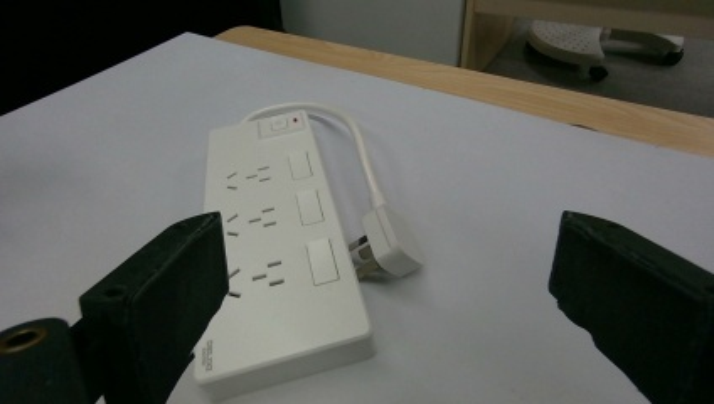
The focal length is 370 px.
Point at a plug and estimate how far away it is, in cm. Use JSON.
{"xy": [384, 249], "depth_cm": 19.7}
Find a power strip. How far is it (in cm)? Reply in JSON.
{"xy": [288, 332], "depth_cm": 17.6}
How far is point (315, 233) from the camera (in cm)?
21.9
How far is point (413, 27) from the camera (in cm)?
140.8
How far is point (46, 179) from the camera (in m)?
0.326
